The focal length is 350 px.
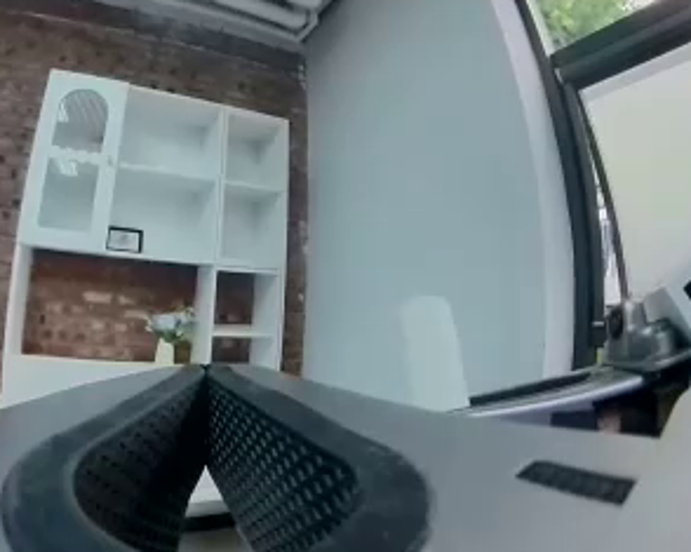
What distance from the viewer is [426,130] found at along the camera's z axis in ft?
4.34

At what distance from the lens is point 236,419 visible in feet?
0.33

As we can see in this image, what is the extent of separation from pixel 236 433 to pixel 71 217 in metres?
1.16

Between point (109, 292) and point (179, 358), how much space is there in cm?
40.5

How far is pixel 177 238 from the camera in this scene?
1.35m

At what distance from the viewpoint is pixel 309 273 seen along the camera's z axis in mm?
1858

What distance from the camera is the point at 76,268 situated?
1.14m

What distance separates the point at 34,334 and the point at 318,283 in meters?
1.30

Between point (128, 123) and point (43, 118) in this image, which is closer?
point (43, 118)

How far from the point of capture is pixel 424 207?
1352 millimetres

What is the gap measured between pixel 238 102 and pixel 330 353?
4.341 feet

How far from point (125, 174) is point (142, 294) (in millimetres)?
528

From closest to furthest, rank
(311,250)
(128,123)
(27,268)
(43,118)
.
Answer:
(43,118) → (27,268) → (128,123) → (311,250)

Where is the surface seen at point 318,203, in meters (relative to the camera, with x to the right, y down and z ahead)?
(-0.127, -0.367, 1.821)

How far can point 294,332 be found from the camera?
1823 millimetres

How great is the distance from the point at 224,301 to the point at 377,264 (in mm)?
670

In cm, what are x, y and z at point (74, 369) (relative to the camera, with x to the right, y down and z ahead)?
(-96.3, 41.6, 108.3)

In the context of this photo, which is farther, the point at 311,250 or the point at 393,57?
the point at 311,250

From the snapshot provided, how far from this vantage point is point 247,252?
5.114 feet

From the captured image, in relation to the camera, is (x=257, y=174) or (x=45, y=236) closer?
(x=45, y=236)

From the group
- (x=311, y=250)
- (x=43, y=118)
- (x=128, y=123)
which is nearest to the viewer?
(x=43, y=118)

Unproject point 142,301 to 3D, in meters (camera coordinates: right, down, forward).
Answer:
(-0.820, 0.142, 1.328)

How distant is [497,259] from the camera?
1155 millimetres
